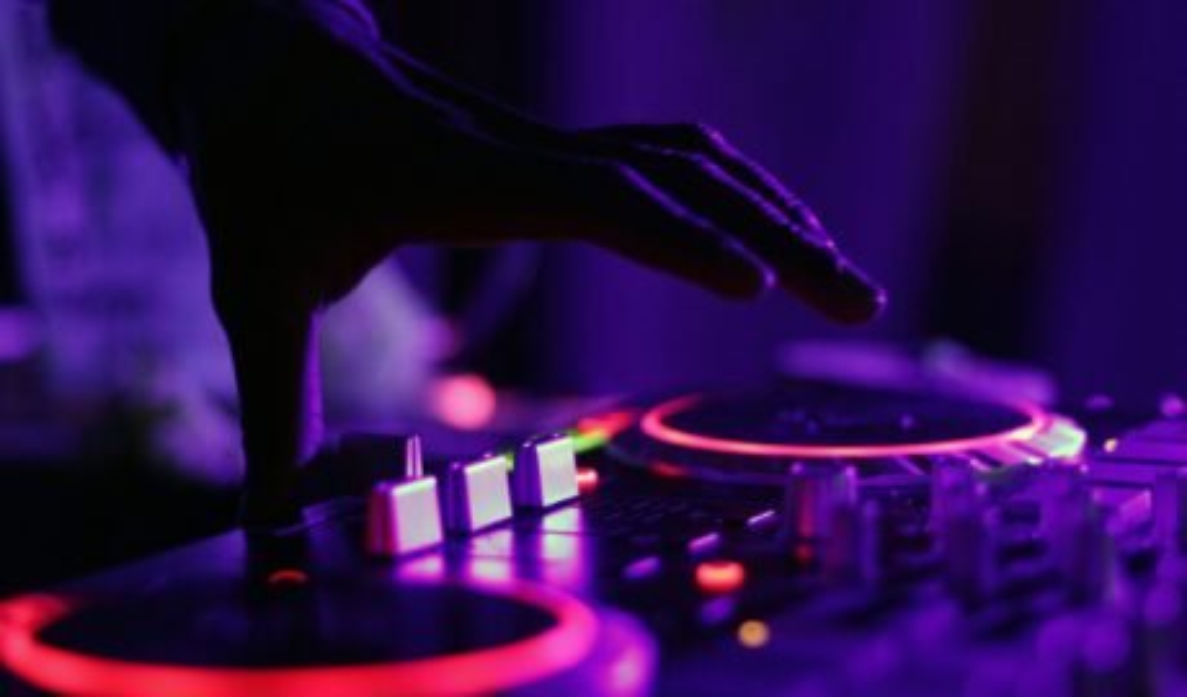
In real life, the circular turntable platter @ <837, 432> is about 14 cm long.
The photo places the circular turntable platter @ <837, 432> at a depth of 65 cm.
